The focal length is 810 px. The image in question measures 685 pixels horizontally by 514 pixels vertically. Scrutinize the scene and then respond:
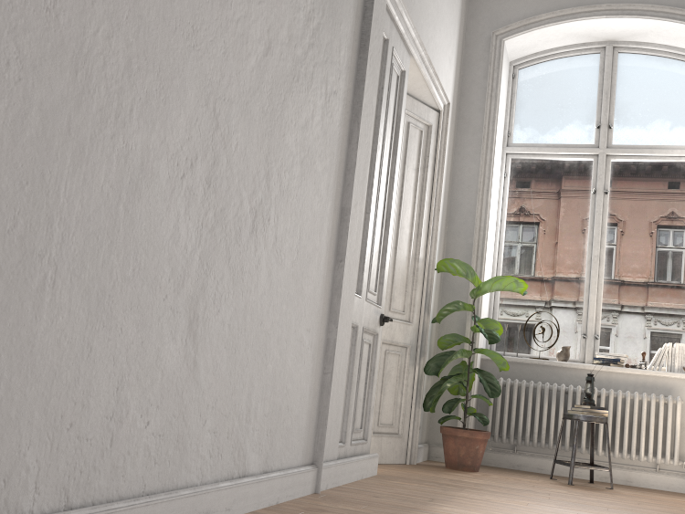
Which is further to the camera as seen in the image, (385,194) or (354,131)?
(385,194)

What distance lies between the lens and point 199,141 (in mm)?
2720

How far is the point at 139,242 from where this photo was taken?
240 cm

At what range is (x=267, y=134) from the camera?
326cm

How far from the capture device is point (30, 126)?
75.3 inches

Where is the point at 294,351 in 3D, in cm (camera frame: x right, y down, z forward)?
(-22, 43, 370)

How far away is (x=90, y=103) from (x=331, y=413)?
2552mm

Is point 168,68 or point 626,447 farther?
point 626,447

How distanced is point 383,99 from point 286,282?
1.83 metres

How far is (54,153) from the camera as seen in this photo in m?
2.00

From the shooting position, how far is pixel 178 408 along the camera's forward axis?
269 centimetres

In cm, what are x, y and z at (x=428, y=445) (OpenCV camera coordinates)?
(72, 159, 680)

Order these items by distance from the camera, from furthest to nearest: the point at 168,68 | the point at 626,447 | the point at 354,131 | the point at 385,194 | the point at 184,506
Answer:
the point at 626,447 > the point at 385,194 > the point at 354,131 > the point at 184,506 > the point at 168,68

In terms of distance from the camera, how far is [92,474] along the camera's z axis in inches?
88.1

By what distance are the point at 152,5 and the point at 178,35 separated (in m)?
0.16

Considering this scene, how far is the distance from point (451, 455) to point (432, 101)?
2.76 m

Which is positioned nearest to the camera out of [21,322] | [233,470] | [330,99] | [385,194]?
[21,322]

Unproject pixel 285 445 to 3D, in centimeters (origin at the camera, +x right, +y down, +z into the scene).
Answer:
(-26, 86, 366)

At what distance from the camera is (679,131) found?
7.22 metres

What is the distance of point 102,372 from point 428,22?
4.44 metres

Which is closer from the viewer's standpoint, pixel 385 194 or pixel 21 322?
pixel 21 322

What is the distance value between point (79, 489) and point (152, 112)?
111 cm

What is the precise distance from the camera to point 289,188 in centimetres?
353
